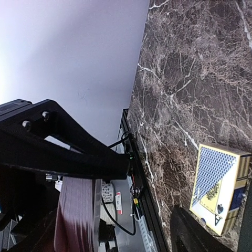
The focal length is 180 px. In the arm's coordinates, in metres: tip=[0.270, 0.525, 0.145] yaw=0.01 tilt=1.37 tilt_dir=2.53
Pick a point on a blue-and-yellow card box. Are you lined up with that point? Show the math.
Blue-and-yellow card box: at (218, 186)
Where the gripper would land if it went straight down: (119, 217)
Error right in the image ~ -0.041 m, ignoring height (the point only appears right of the landing spot because of the viewpoint)
Error up in the image ~ -0.001 m
Image right, in the arm's axes = (cos(yaw), sin(yaw)) = (cos(0.01), sin(0.01)) = (1.000, 0.010)
Image up, in the arm's axes = (-sin(yaw), cos(yaw)) = (-0.010, 1.000)
Move = error right * image right + error up * image up = -0.041 * (1.000, 0.010) + (-0.001) * (-0.010, 1.000) = (-0.041, -0.001) m
New position = tip + move = (0.270, 0.525) + (-0.041, -0.001) = (0.229, 0.524) m
Length of the move = sqrt((-0.041)**2 + (-0.001)**2) = 0.041 m
Lined up (within 0.02 m)? 0.041 >= 0.02, so no
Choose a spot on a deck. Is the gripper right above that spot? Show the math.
Deck: at (77, 215)
Where the gripper would land if it went straight down: (119, 217)
Error right in the image ~ 0.019 m, ignoring height (the point only appears left of the landing spot because of the viewpoint)
Error up in the image ~ 0.009 m
Image right, in the arm's axes = (cos(yaw), sin(yaw)) = (cos(0.01), sin(0.01)) = (1.000, 0.010)
Image up, in the arm's axes = (-sin(yaw), cos(yaw)) = (-0.010, 1.000)
Move = error right * image right + error up * image up = 0.019 * (1.000, 0.010) + 0.009 * (-0.010, 1.000) = (0.019, 0.009) m
New position = tip + move = (0.270, 0.525) + (0.019, 0.009) = (0.289, 0.534) m
Length of the move = sqrt(0.019**2 + 0.009**2) = 0.021 m
Lined up (within 0.02 m)? 0.021 >= 0.02, so no
